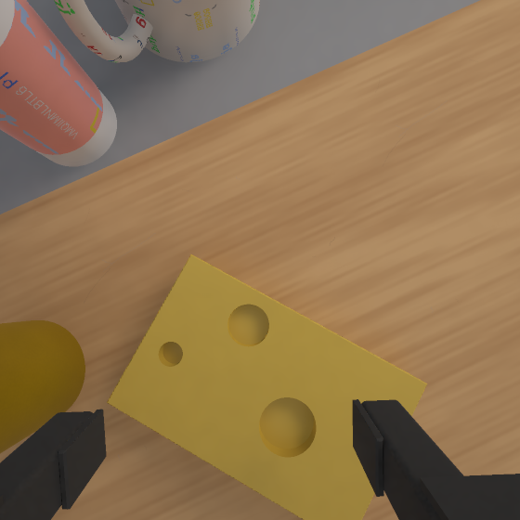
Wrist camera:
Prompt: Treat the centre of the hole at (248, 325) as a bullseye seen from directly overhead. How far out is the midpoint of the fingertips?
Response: 2.7 centimetres.

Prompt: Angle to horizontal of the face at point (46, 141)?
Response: 90 deg.

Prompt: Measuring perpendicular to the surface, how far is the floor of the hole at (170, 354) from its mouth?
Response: 0.6 centimetres.

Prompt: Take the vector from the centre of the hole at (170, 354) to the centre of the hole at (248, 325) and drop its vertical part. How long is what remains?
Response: 3.6 centimetres.

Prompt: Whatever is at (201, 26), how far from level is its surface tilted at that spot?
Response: 89 deg.

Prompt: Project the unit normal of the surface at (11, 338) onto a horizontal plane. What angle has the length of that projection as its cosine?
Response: 1 deg.

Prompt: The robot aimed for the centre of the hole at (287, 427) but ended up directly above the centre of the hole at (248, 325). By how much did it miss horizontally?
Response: 4.6 centimetres.

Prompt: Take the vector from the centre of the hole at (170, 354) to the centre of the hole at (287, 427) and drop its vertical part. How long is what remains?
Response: 5.9 centimetres.

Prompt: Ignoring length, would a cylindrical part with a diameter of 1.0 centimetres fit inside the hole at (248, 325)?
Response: Yes.

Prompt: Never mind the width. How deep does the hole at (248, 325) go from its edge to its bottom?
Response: 0.5 centimetres.

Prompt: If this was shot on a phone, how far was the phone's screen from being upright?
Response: 84 deg.

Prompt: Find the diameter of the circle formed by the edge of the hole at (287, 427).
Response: 2.4 centimetres.

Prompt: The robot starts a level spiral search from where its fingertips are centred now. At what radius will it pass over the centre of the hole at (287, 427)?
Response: 2.6 centimetres.

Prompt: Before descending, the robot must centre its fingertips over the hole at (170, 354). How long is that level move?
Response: 3.3 centimetres.

